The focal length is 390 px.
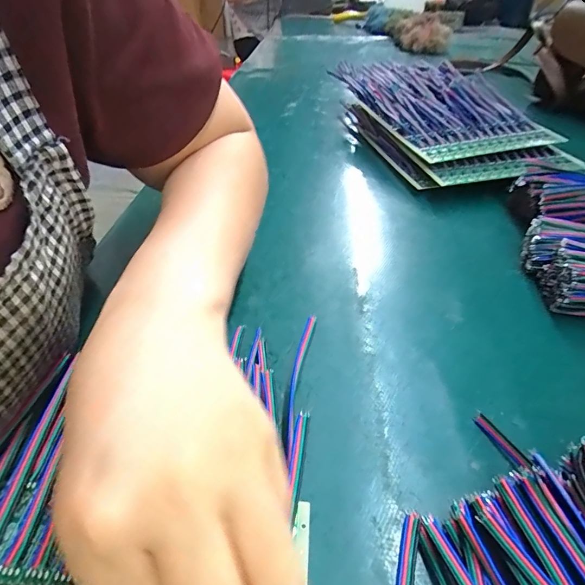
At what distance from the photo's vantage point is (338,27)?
4.177 ft

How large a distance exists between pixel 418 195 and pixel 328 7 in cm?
135.5

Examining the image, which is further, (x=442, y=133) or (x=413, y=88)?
(x=413, y=88)

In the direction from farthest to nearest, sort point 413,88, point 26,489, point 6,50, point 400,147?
point 413,88
point 400,147
point 26,489
point 6,50

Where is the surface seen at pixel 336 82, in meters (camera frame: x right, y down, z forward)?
(0.077, -0.371, 0.690)

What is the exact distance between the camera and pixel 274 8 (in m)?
1.56

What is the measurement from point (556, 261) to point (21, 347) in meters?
0.33

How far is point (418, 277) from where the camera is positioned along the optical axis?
1.135 ft

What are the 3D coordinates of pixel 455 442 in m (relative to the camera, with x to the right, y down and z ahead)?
(0.083, 0.076, 0.200)

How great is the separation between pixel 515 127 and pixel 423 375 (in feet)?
1.17

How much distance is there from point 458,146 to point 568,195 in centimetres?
12.5

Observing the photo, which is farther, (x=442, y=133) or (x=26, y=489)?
(x=442, y=133)

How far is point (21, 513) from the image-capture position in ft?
0.57

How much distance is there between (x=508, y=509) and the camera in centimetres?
15.9

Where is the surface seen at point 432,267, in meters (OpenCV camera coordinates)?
(0.124, -0.022, 0.347)

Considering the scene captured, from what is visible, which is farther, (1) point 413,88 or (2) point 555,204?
(1) point 413,88

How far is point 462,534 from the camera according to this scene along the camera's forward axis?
0.516 ft

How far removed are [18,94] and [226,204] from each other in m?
0.12

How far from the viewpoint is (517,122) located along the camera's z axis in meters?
0.44

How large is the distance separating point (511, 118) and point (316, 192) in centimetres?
24.9

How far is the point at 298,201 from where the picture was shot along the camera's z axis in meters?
0.39

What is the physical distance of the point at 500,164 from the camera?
1.307ft

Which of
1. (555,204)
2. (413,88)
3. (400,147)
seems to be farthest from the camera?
(413,88)
